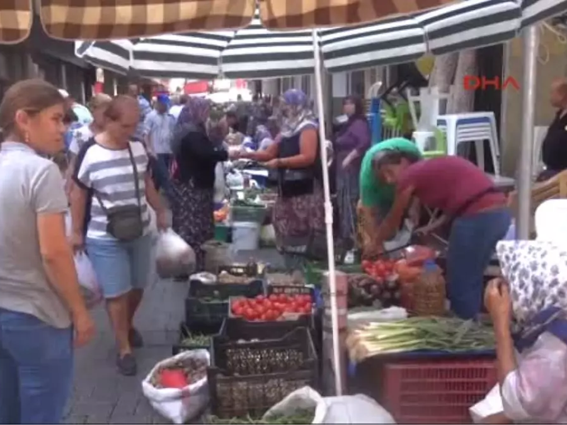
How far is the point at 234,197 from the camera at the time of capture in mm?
11403

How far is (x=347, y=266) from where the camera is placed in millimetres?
6112

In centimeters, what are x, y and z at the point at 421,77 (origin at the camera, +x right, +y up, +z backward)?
(203, 199, -1208)

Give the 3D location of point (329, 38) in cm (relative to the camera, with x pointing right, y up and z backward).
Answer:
(40, 154, -724)

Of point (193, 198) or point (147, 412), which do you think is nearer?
point (147, 412)

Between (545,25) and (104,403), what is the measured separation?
5952mm

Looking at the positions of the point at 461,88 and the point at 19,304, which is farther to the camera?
the point at 461,88

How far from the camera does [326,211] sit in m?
3.84

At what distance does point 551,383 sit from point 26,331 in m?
1.91

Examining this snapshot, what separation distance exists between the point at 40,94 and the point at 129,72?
3.92 m

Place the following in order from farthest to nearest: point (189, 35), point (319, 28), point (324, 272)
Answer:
1. point (189, 35)
2. point (324, 272)
3. point (319, 28)

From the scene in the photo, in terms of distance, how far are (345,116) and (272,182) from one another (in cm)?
291

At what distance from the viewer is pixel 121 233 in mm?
5206

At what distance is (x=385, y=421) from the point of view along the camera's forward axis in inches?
74.5

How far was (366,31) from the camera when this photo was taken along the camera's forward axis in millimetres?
6959

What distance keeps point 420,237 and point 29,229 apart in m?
3.61

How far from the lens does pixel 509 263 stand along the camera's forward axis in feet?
10.1

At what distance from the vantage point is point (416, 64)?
11955mm

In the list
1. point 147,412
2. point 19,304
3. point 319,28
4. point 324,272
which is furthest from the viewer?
point 324,272

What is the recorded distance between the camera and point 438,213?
5.88m

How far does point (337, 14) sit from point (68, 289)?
166 centimetres

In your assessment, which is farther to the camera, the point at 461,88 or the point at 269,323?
the point at 461,88

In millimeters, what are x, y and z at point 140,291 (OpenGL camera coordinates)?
(-1011, -558, -5723)
